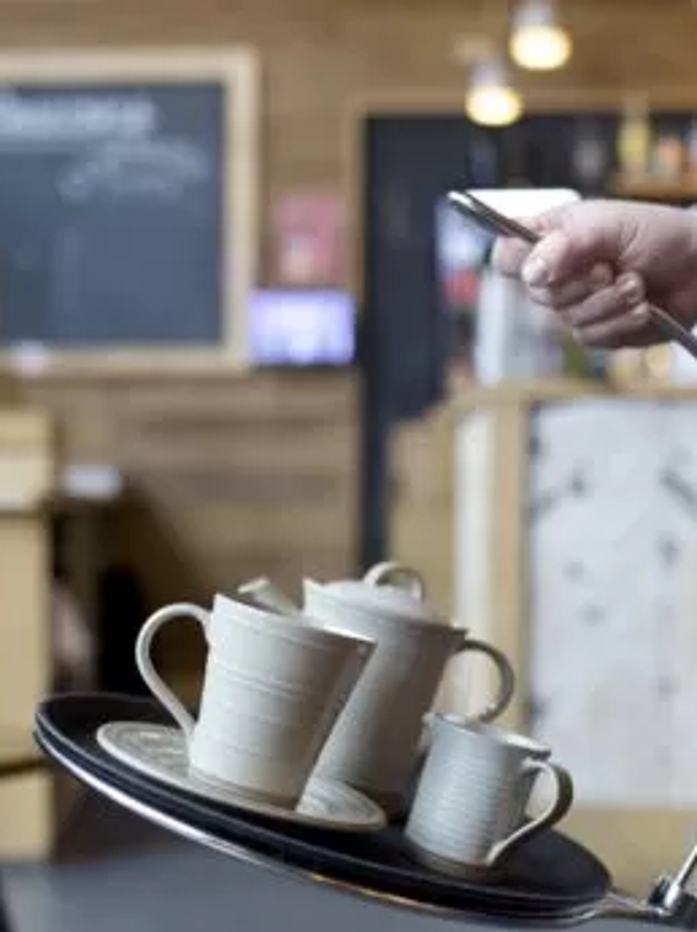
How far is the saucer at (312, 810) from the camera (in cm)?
70.9
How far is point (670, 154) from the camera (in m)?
6.121
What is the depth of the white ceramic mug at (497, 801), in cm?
75.3
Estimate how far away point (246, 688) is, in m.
0.718
